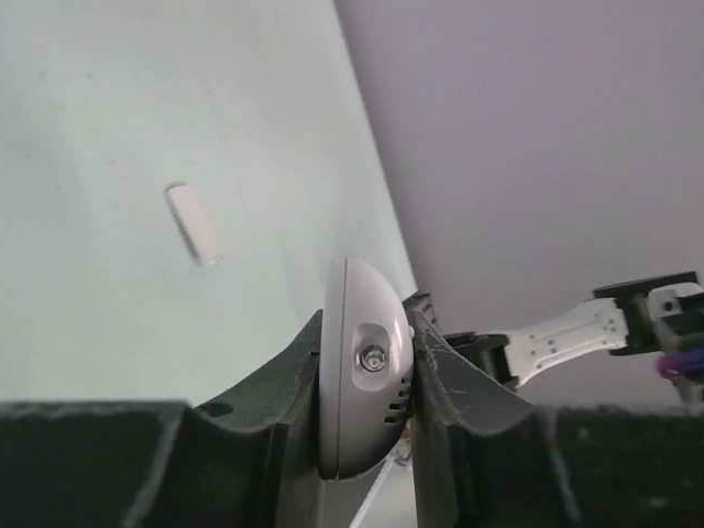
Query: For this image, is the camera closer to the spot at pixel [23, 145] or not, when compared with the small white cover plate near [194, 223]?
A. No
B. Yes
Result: B.
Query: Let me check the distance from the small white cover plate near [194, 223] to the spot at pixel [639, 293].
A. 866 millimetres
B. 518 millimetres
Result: B.
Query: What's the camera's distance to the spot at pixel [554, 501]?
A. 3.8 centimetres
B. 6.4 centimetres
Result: A.
